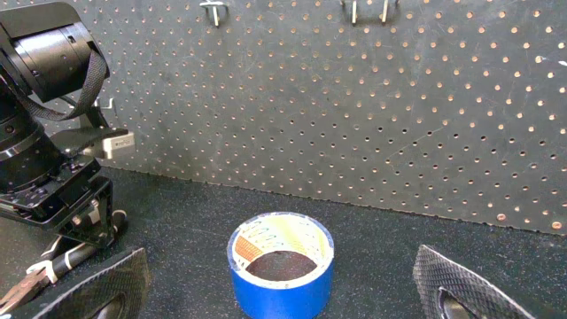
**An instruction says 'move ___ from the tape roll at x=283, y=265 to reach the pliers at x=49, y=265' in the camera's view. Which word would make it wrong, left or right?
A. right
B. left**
A

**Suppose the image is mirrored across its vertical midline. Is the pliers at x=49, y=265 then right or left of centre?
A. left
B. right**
B

